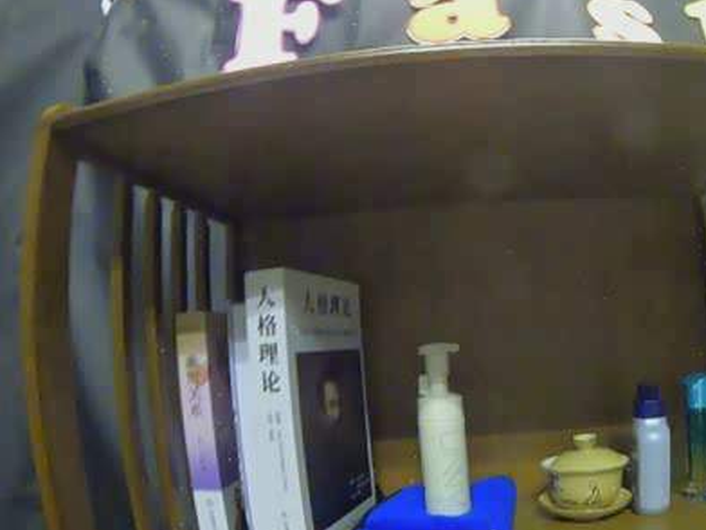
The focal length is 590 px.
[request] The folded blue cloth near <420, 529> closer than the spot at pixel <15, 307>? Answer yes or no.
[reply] Yes
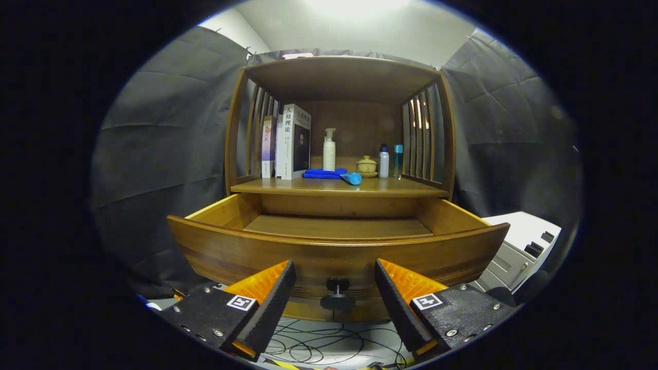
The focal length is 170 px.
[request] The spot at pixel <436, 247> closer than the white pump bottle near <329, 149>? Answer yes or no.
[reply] Yes
